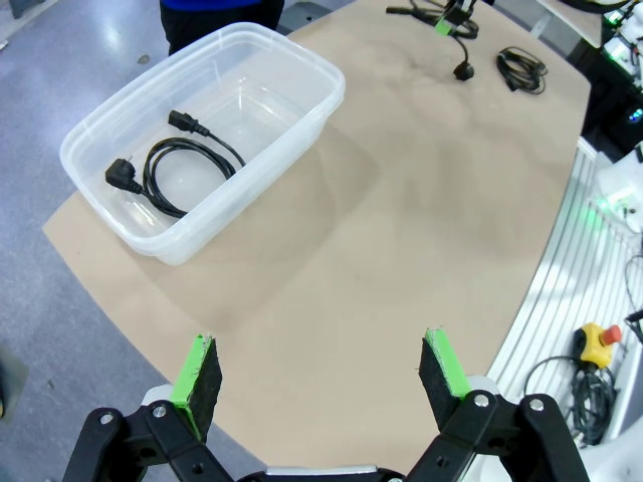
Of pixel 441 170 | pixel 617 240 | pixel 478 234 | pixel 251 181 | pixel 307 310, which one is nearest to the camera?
pixel 251 181

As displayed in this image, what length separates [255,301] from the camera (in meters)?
0.43

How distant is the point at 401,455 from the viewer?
38.0cm

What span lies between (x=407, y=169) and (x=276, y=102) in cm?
22.4

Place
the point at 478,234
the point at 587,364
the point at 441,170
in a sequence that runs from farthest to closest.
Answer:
1. the point at 587,364
2. the point at 441,170
3. the point at 478,234

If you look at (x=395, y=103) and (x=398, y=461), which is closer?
(x=398, y=461)

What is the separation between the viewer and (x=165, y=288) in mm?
415

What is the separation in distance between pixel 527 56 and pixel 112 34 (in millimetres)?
2314

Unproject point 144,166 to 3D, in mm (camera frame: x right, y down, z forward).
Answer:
(-244, -114, 455)

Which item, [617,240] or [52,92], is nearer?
[617,240]

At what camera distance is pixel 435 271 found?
0.48m

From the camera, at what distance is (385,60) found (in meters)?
0.63

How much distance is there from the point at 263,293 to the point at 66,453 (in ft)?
4.14

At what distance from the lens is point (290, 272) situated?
0.45m

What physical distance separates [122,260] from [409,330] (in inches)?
14.84

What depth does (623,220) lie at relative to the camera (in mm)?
750

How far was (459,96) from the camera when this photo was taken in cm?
62.1

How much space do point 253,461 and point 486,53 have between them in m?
1.38

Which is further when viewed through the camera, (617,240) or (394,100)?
(617,240)

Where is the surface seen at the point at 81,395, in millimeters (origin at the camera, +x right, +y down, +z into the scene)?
(-885, 545, 1066)

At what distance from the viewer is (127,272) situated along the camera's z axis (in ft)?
1.36

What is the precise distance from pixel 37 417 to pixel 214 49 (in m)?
1.45

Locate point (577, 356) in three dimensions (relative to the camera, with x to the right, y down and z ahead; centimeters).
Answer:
(53.4, 22.7, 60.0)
